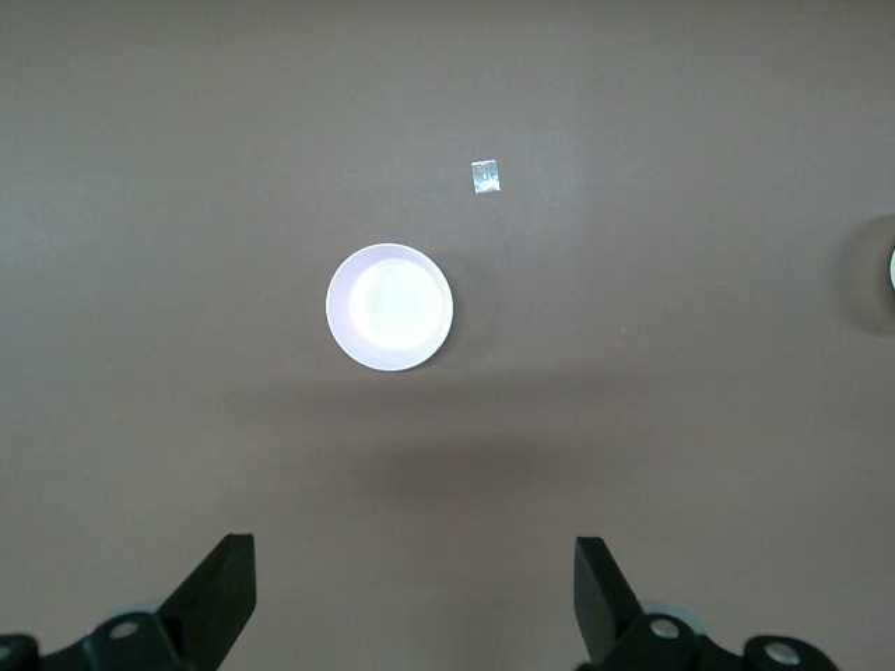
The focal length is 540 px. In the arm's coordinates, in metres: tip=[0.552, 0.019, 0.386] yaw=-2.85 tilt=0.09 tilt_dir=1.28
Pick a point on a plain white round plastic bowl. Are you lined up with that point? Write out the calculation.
Plain white round plastic bowl: at (389, 301)
Spot straight below the gripper: (460, 340)
Offset right in the picture ≈ -0.071 m
Offset up in the picture ≈ 0.041 m
Picture right, in the arm's axes = (cos(yaw), sin(yaw)) = (cos(-2.85), sin(-2.85)) = (-0.958, -0.287)
Picture up, in the arm's axes = (-sin(yaw), cos(yaw)) = (0.287, -0.958)
Move = offset right * picture right + offset up * picture up = -0.071 * (-0.958, -0.287) + 0.041 * (0.287, -0.958) = (0.080, -0.019) m
New position = tip + move = (0.552, 0.019) + (0.080, -0.019) = (0.632, 0.000) m
Length of the move = sqrt(0.080^2 + (-0.019)^2) = 0.082 m
Lined up (within 0.02 m)? 0.082 >= 0.02, so no
